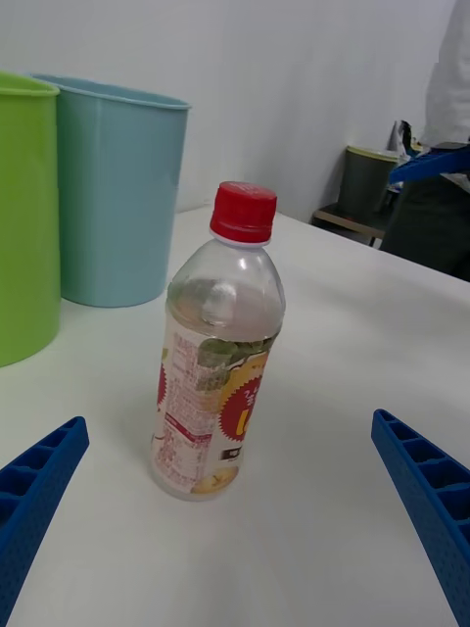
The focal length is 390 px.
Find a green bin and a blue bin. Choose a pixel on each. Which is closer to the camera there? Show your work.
Green bin: at (29, 275), depth ≈ 32.3 cm
Blue bin: at (119, 168), depth ≈ 36.9 cm
Depths: 32.3 < 36.9
Answer: green bin
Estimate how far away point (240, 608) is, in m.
0.215
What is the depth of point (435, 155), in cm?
39.1
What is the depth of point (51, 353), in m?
0.367
